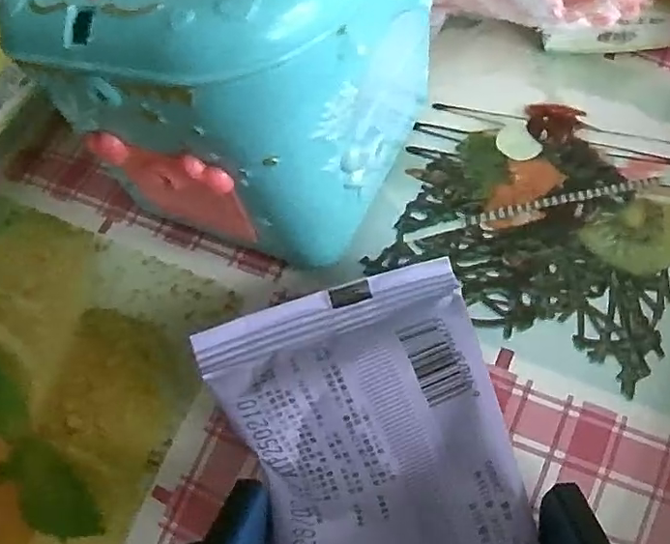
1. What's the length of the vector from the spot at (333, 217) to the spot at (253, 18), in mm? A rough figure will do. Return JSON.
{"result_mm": 60}
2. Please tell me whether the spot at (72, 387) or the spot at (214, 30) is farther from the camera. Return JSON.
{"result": "spot at (72, 387)"}
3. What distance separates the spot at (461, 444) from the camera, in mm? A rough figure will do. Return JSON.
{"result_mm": 104}
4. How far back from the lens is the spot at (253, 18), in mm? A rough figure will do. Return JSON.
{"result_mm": 83}
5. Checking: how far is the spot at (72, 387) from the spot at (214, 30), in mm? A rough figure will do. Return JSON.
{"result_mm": 110}
